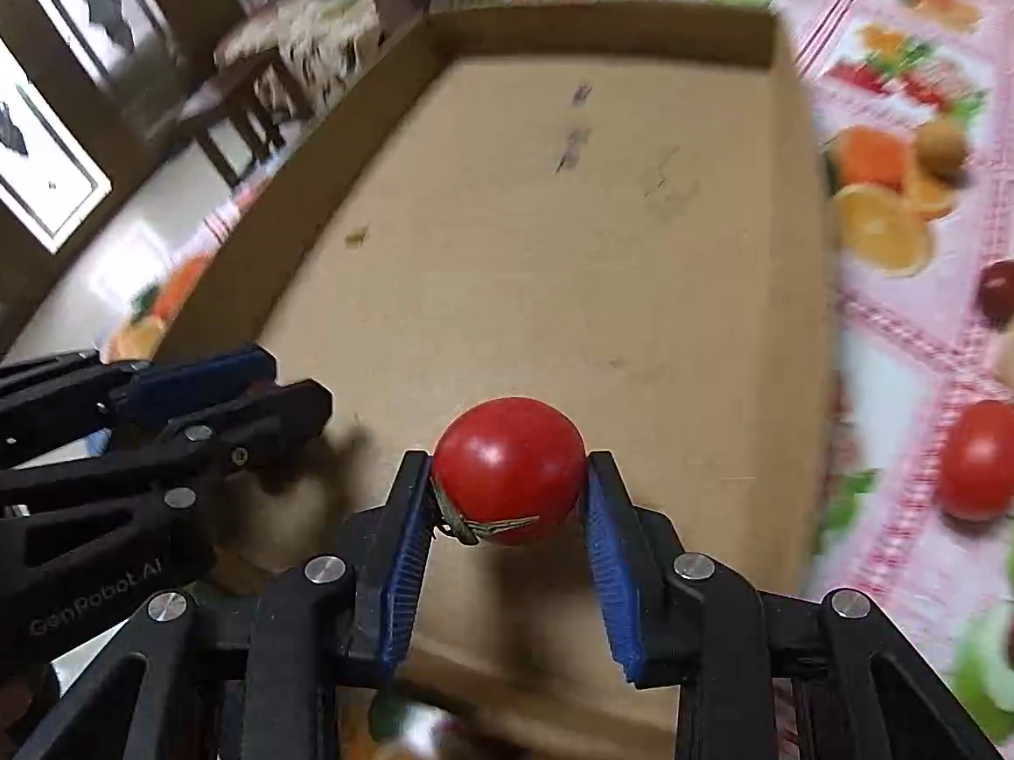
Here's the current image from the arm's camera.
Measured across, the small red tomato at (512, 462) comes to 1.2 inches.
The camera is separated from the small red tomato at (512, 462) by 4.2 inches.
